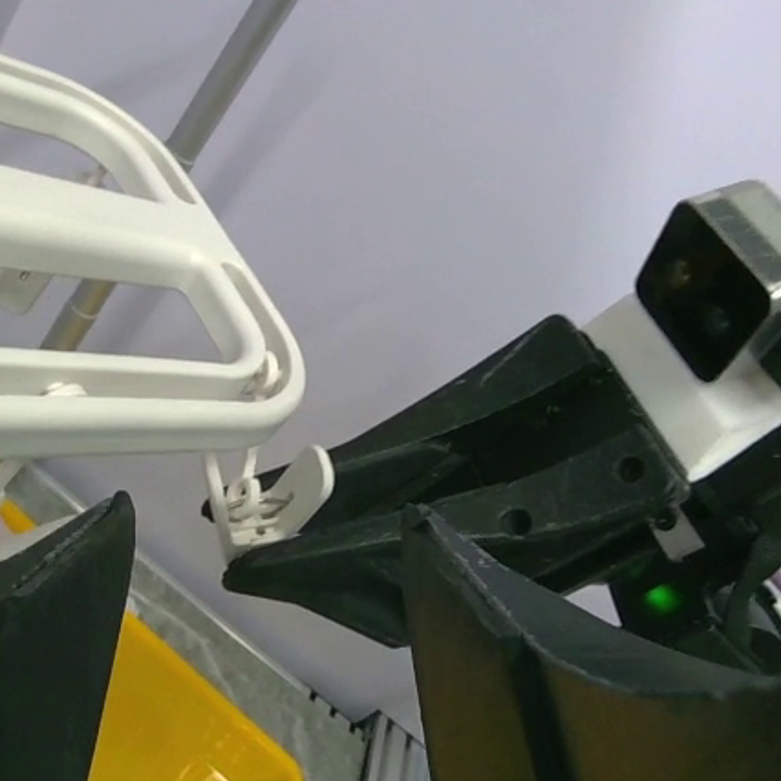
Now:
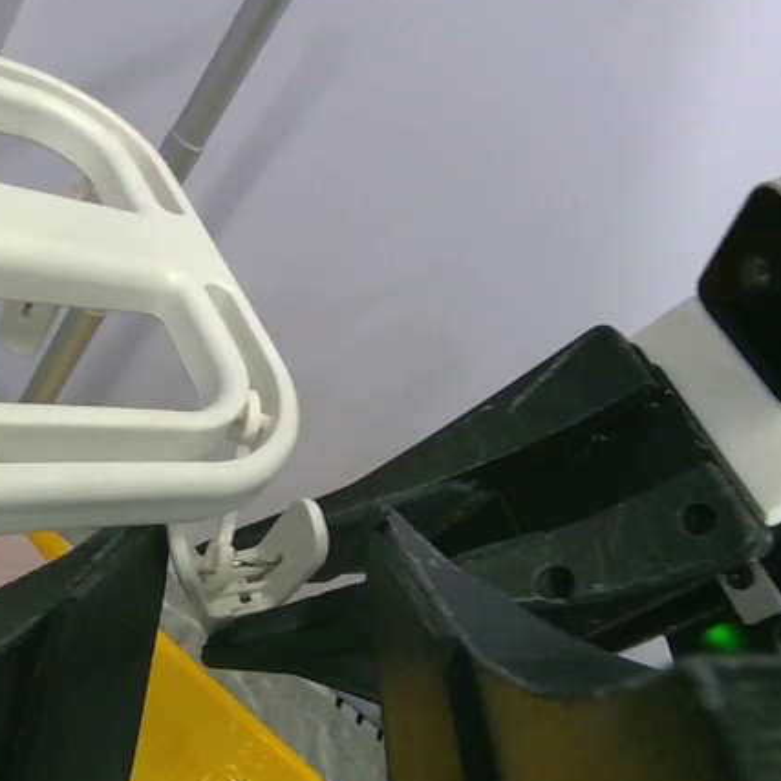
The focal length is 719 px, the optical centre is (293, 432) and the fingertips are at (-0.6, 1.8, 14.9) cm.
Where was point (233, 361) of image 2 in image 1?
[251, 326]
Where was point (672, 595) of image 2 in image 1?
[611, 535]
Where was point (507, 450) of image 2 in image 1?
[478, 416]
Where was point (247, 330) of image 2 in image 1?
[260, 303]
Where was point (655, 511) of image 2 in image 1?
[597, 464]
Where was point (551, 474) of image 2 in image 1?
[511, 447]
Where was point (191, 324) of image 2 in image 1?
[211, 295]
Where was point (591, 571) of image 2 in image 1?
[545, 513]
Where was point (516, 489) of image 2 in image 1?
[484, 454]
